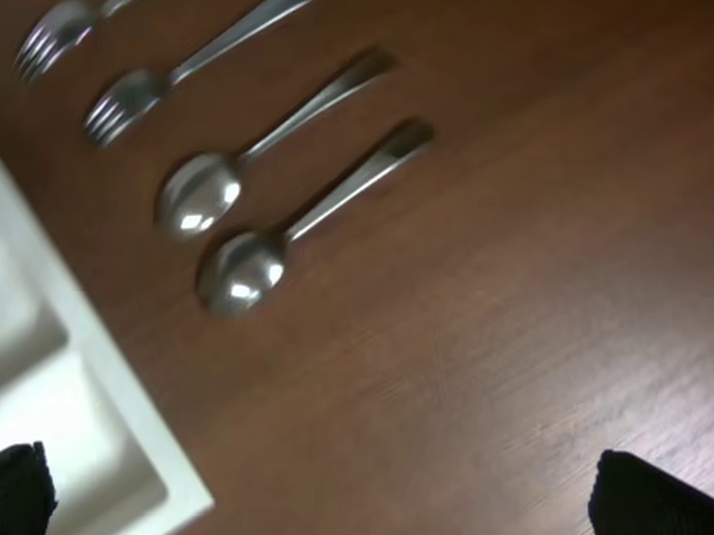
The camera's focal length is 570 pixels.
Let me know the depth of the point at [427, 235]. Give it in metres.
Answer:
Approx. 0.375 metres.
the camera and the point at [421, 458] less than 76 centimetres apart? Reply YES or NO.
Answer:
YES.
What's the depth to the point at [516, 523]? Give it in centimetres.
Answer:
Approx. 36.3 centimetres.
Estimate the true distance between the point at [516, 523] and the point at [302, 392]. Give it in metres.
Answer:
Approx. 0.157 metres.
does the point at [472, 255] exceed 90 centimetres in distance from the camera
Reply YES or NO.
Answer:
NO.
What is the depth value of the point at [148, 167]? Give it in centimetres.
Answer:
Approx. 36.5 centimetres.
